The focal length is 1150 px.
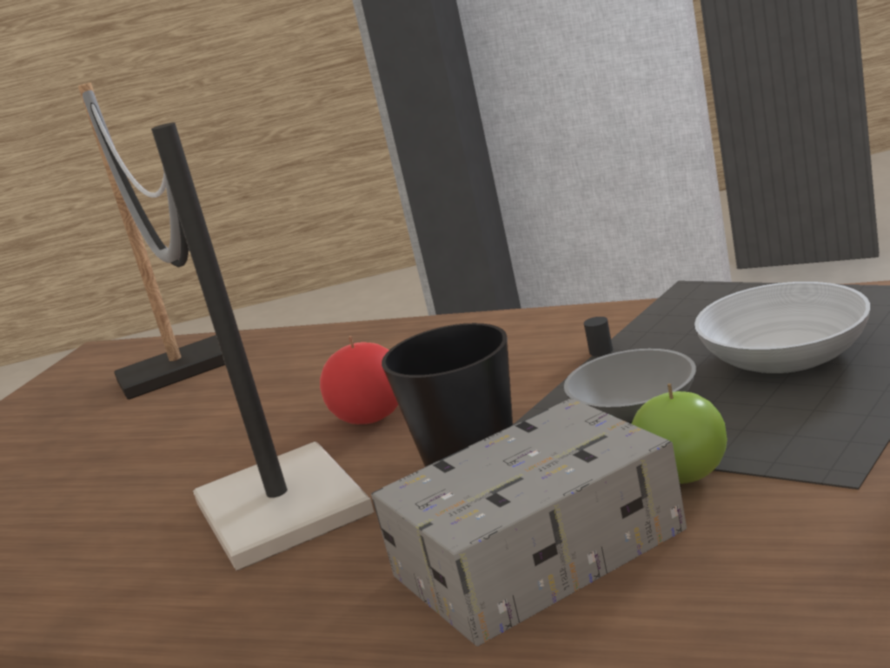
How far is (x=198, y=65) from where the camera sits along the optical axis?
4.101 meters

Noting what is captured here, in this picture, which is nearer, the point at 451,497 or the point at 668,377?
the point at 451,497

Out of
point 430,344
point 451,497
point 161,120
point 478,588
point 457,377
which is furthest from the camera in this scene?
point 161,120

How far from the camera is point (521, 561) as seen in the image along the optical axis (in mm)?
645

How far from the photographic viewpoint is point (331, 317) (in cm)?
407.2

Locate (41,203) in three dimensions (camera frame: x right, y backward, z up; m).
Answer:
(-1.483, -4.210, 0.481)

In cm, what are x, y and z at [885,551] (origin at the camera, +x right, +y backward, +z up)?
(24.7, -64.3, -12.2)

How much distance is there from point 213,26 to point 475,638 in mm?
3739

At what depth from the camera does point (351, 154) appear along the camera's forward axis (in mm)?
4262

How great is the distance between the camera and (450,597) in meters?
0.651

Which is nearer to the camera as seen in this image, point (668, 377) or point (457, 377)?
point (457, 377)

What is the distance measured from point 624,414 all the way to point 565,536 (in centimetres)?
18.6

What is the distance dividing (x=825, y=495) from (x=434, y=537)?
25.0cm

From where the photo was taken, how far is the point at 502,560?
0.639m

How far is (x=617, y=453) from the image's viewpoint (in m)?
0.684

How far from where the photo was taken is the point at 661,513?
2.271 feet

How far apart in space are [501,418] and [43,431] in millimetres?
528
